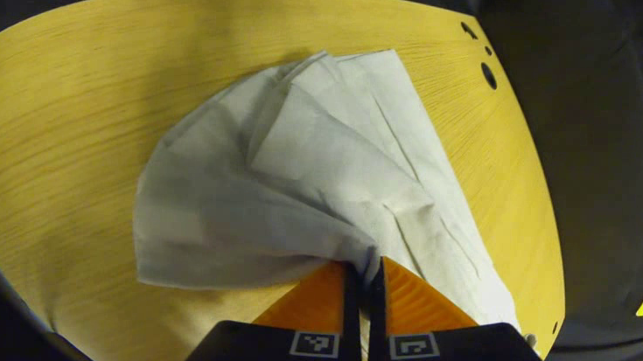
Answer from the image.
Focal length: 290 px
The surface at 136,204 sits 104 millimetres from the camera.
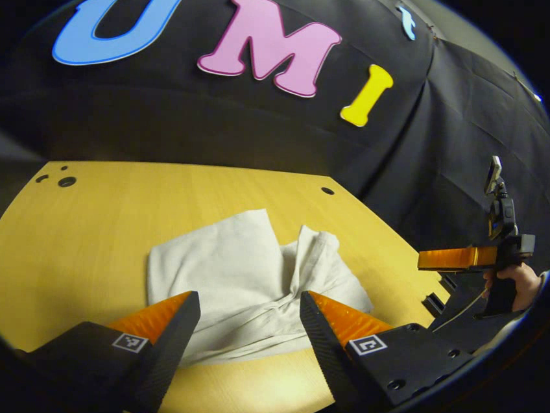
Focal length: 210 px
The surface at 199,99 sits 348 millimetres from the camera.
